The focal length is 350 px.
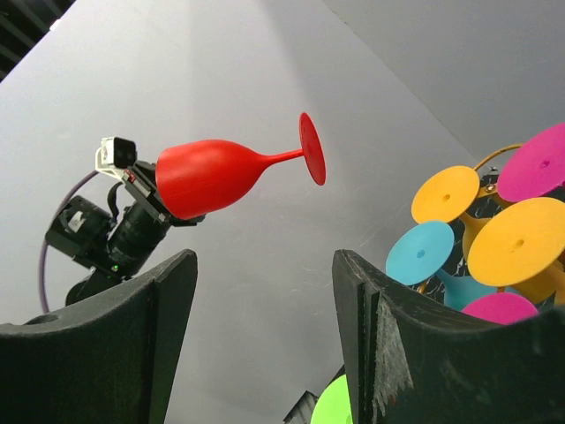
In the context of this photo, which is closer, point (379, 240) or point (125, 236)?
point (125, 236)

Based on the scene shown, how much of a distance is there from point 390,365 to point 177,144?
0.736 meters

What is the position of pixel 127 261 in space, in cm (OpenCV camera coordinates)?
(-20.3, 6.0, 45.1)

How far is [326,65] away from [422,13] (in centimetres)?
22.3

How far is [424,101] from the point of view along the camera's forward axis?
0.845 m

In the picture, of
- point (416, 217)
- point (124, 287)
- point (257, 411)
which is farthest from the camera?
point (257, 411)

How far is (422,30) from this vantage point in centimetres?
67.6

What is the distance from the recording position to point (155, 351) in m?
0.096

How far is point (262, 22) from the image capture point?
75.1 centimetres

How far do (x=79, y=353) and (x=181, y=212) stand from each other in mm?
332

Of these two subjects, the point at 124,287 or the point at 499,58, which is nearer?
the point at 124,287

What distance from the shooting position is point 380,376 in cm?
8.4

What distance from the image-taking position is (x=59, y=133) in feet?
2.276

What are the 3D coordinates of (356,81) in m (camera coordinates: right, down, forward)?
(0.171, -0.313, 0.811)

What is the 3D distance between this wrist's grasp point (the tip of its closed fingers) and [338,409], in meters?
0.200

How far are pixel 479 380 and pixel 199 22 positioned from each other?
82.5 centimetres

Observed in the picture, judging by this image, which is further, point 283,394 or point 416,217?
point 283,394

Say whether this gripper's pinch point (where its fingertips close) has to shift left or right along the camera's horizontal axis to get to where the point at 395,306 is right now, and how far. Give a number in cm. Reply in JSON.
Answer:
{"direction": "right", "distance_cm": 3.4}

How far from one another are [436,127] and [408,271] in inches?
26.18

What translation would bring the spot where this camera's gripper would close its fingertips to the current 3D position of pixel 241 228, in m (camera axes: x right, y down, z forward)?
(-0.087, 0.013, 0.645)

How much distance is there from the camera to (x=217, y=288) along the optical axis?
0.798m

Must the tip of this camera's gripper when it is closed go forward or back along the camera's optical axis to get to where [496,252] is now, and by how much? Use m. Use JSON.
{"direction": "forward", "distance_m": 0.103}

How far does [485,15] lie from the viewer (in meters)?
0.566

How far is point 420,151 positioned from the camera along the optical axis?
0.867m

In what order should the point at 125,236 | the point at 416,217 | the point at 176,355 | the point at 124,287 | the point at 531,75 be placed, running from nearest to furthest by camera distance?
the point at 124,287, the point at 176,355, the point at 416,217, the point at 125,236, the point at 531,75

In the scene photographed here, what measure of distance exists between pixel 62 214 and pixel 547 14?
0.726m

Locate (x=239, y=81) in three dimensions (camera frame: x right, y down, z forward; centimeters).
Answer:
(-9.5, -29.1, 75.5)
